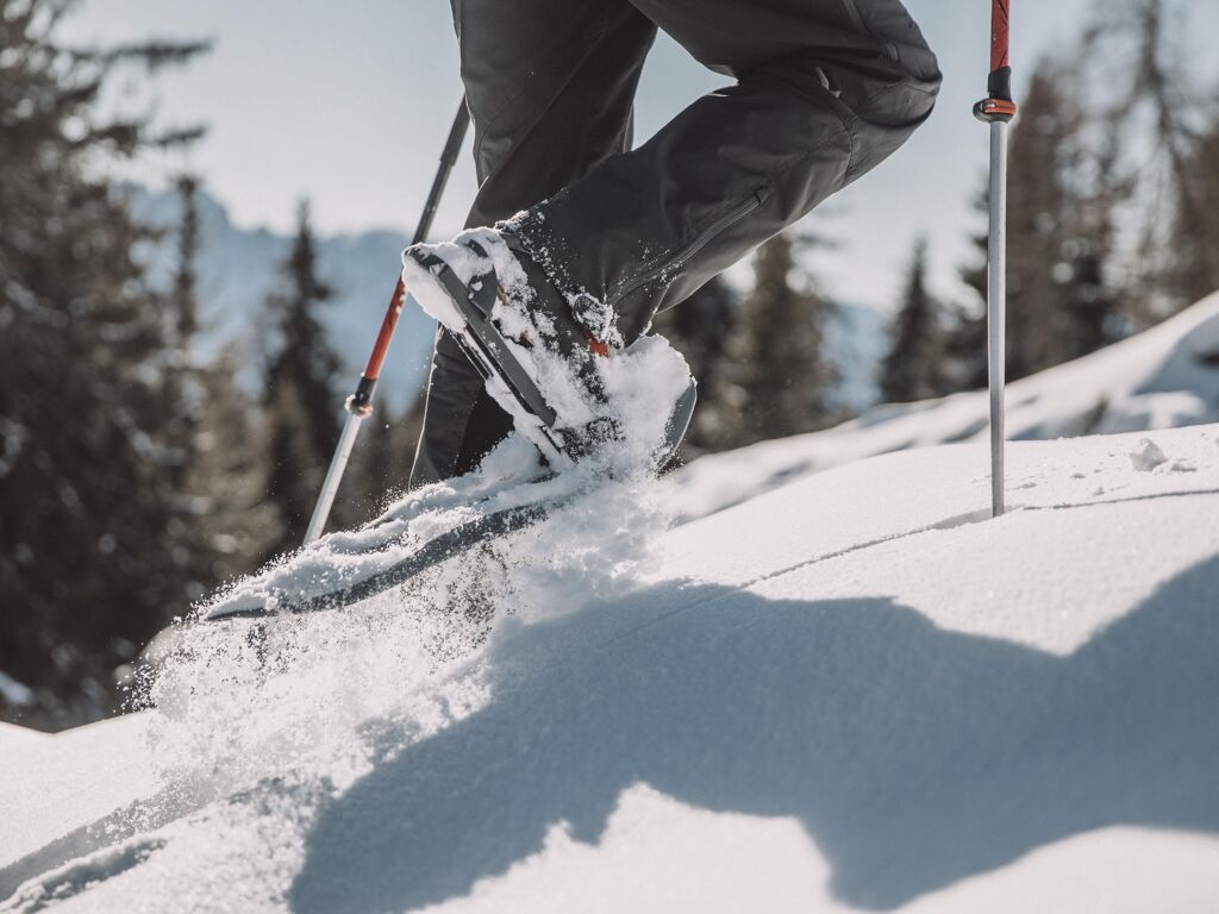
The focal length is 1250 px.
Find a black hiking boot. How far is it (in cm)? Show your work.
Position in the image: (529, 344)
Edges: (412, 246), (656, 468)
Apparent size = √((656 − 412)² + (468 − 246)²) = 330 px
Actual size ≈ 31.9 cm
Depth = focal length × actual size / apparent size = 1250 × 31.9 / 330 = 120.8 cm
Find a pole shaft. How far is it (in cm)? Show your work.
Position in the image: (382, 339)
Edges: (305, 544), (466, 105)
Apparent size = √((466 − 305)² + (544 − 105)²) = 468 px
Actual size ≈ 66.5 cm
Depth = focal length × actual size / apparent size = 1250 × 66.5 / 468 = 177.6 cm
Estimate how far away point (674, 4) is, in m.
1.219
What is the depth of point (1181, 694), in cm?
90.7
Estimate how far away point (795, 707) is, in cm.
98.4
